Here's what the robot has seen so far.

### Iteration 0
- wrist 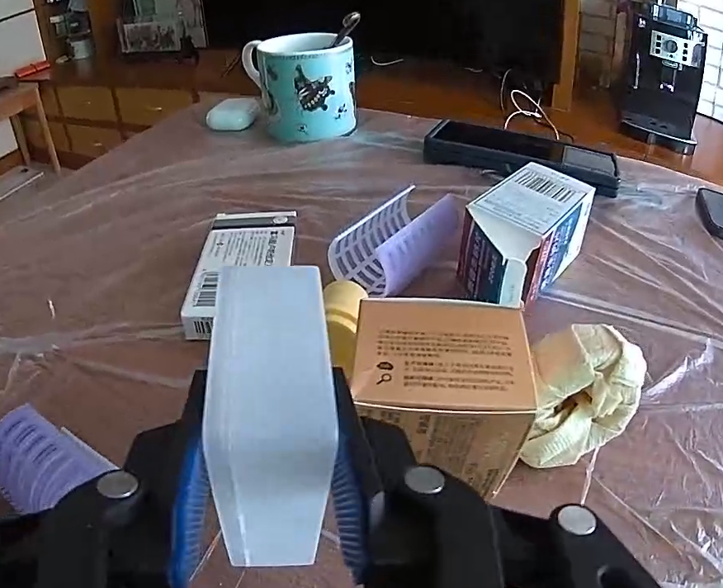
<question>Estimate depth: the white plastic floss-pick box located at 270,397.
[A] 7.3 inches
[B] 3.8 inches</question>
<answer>B</answer>
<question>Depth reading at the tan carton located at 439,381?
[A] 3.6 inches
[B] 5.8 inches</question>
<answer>B</answer>
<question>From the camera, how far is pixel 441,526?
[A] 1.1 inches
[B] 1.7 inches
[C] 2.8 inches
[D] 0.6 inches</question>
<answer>C</answer>

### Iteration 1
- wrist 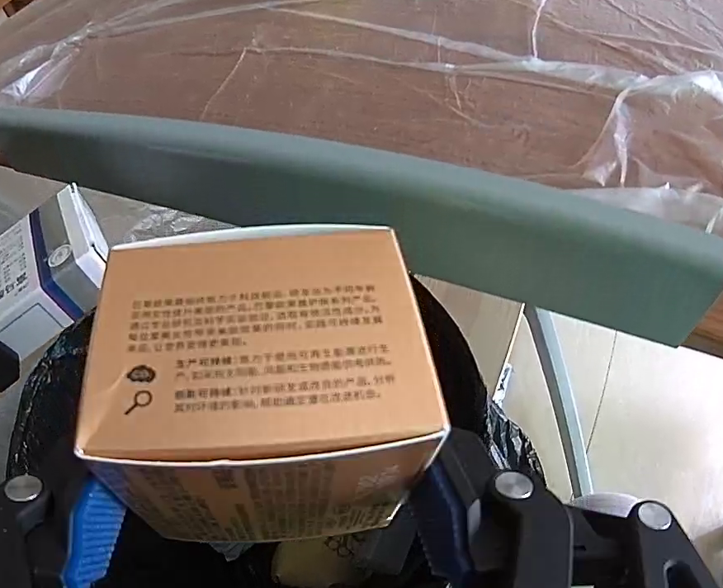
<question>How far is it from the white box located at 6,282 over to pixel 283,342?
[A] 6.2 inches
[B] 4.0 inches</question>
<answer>B</answer>
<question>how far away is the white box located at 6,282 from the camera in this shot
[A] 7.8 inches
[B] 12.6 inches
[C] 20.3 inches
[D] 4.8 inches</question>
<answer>D</answer>
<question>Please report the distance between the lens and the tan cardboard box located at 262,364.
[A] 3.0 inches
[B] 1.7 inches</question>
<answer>A</answer>
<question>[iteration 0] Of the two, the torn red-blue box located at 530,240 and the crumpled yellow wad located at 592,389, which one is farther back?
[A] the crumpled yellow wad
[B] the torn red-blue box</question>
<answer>B</answer>
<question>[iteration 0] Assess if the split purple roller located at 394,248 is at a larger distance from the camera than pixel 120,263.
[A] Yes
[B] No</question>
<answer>B</answer>

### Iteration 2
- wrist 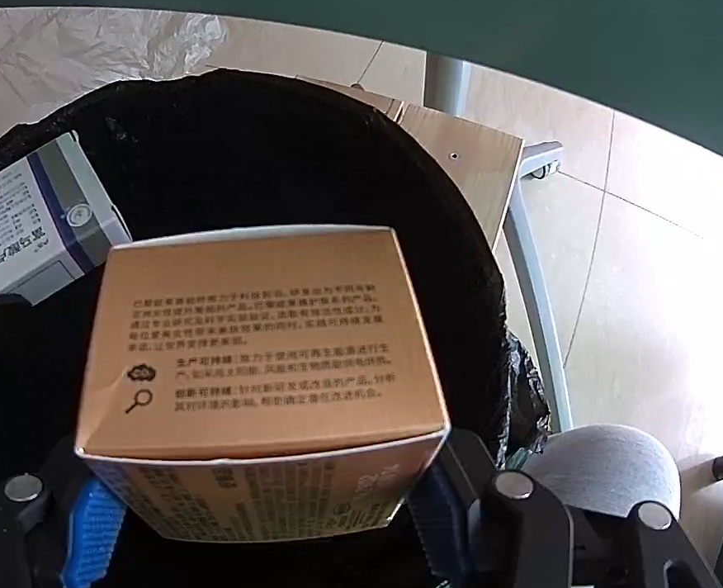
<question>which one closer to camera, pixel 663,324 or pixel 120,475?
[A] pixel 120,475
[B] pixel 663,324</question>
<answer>A</answer>
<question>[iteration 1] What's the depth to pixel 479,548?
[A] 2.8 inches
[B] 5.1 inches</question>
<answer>A</answer>
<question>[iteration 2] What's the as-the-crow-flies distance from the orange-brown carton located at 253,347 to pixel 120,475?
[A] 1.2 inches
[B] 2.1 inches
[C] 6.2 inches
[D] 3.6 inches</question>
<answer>A</answer>
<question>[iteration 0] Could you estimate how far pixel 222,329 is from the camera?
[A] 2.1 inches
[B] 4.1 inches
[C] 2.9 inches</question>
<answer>B</answer>
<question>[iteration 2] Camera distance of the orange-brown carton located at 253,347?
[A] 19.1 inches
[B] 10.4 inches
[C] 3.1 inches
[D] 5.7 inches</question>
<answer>C</answer>
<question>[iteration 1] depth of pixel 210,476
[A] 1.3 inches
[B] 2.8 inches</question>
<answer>B</answer>
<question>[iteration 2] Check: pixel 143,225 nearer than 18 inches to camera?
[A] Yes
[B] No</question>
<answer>A</answer>
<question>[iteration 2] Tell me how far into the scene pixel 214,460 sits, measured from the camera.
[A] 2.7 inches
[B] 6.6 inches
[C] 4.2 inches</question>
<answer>A</answer>
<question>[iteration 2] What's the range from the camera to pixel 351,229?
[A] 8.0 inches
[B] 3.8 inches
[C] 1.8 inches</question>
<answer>B</answer>
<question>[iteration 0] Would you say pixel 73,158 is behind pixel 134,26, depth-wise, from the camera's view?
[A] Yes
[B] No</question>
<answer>A</answer>
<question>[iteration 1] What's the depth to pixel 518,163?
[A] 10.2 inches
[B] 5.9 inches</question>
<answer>B</answer>
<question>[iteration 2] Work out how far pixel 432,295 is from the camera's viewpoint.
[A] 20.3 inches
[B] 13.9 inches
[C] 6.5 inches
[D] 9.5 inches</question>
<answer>C</answer>
